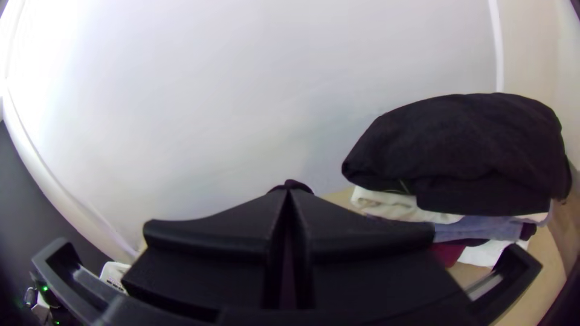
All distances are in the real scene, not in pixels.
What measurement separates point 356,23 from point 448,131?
276mm

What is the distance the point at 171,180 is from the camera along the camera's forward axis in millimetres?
542

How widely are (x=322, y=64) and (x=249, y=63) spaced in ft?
0.472

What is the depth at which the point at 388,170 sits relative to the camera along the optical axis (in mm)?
217

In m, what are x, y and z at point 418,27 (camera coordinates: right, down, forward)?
(0.283, -0.245, 0.344)

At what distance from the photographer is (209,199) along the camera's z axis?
58.4 centimetres

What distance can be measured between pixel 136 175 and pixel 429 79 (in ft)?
2.907

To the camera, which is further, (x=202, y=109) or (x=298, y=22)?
(x=202, y=109)

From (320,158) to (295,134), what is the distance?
94 millimetres

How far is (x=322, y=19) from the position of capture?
13.53 inches

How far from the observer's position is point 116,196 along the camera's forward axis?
58.0 cm

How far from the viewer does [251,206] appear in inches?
2.65

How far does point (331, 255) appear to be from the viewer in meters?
0.036

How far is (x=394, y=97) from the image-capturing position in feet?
1.413

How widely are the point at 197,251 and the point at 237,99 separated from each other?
0.415 m

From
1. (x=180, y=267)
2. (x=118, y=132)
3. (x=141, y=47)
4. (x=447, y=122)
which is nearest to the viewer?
(x=180, y=267)

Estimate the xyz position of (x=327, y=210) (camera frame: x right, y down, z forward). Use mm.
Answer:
(12, 23, 63)

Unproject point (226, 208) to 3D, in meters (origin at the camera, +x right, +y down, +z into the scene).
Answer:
(-0.201, 0.220, 0.603)

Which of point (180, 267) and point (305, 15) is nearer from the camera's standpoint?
point (180, 267)

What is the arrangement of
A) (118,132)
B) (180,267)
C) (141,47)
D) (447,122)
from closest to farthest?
(180,267) → (447,122) → (141,47) → (118,132)

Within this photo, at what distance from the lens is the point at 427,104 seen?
0.244m

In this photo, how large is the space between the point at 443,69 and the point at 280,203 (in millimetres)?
537
